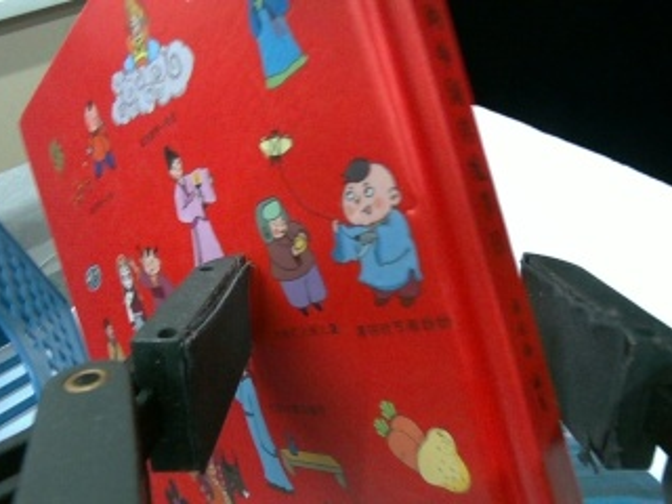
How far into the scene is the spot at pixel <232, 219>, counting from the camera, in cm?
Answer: 8.9cm or so.
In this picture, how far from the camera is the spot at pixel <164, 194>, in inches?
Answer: The camera is 4.2in from the spot at pixel <164, 194>.
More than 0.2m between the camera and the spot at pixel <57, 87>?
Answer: no
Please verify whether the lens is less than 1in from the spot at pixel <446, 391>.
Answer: no
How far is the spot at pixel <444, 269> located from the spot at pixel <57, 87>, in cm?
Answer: Approximately 16.2cm.
